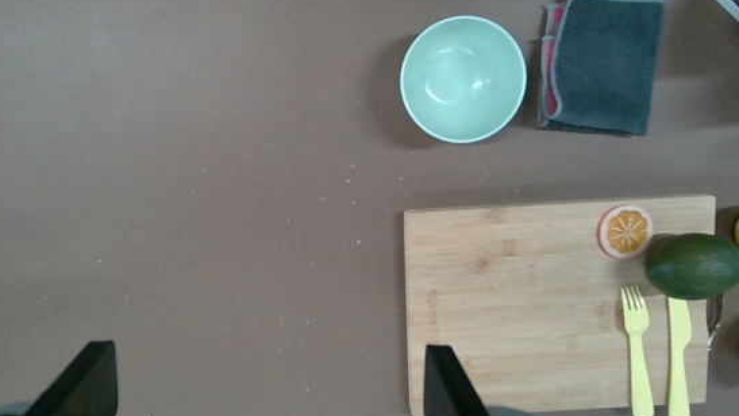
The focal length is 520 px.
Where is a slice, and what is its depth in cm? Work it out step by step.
Location: (626, 228)
Opposite edges: (599, 230), (653, 230)
Size in pixels = 653 - 599 = 54 px
True size ≈ 5.7 cm
Depth = focal length × true size / size in pixels = 520 × 5.7 / 54 = 54.9 cm
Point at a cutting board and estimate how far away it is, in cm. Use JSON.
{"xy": [512, 285], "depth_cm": 56.1}
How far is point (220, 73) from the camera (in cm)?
55.2
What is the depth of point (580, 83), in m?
0.523
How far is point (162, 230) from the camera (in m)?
0.576
